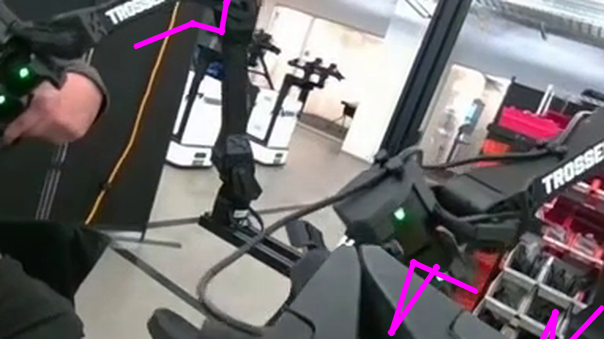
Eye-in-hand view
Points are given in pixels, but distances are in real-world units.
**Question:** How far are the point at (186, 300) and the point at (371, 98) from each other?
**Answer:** Somewhere around 2.94 metres.

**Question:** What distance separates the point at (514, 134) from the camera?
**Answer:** The camera is 2.32 metres from the point at (514, 134).

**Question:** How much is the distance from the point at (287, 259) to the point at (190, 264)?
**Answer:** Looks like 1.71 metres.

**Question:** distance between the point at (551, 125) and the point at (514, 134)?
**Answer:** That's roughly 0.16 metres.

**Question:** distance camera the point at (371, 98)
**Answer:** Roughly 4.56 metres from the viewpoint.

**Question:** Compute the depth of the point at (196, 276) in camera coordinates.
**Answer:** Approximately 2.32 metres.

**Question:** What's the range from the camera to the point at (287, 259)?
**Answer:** 0.81 metres.

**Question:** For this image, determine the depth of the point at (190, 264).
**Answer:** The depth is 2.41 metres.

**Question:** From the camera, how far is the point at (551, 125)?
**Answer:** About 2.26 metres from the camera.

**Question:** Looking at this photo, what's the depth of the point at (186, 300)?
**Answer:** It's 2.09 metres away.

